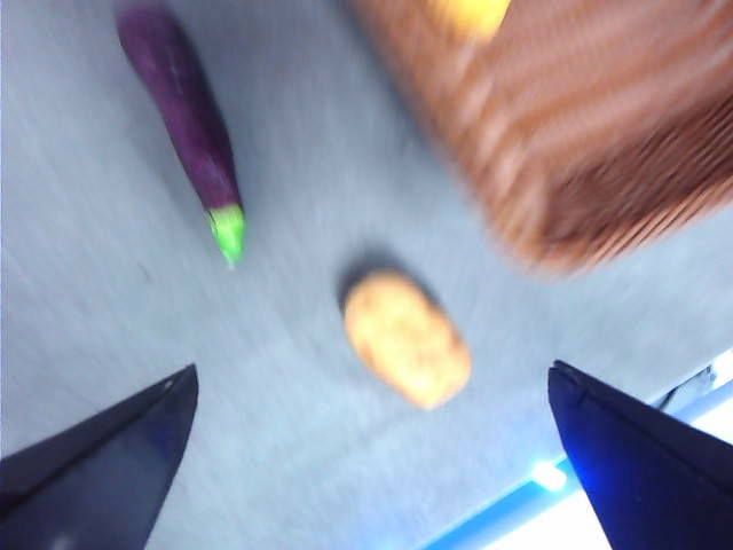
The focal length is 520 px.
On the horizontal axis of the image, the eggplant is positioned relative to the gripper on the left.
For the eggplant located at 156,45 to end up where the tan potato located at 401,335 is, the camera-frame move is 14 centimeters to the right, 17 centimeters down and 0 centimeters back.
